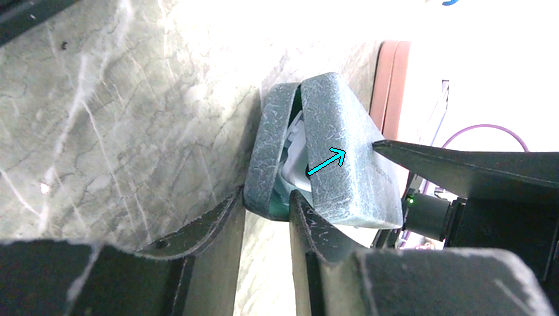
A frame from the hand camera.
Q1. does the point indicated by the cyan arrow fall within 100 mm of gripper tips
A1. Yes.

